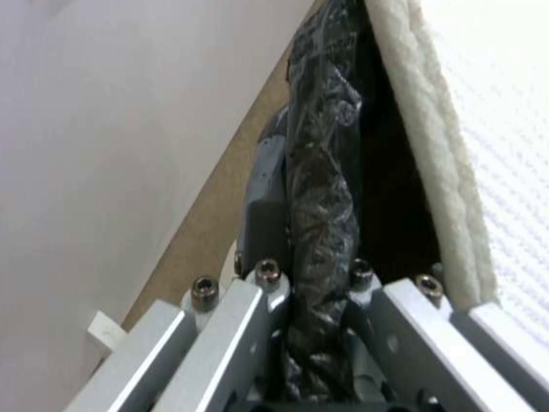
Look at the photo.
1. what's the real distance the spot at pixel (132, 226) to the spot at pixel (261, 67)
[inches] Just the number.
17.2
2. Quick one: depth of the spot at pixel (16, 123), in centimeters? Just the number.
22.0
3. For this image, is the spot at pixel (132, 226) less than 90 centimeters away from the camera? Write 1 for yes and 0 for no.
1
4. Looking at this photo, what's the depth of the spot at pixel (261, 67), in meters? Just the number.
0.734
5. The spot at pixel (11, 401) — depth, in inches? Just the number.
12.3
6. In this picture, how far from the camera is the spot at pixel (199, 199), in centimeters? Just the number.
62.5
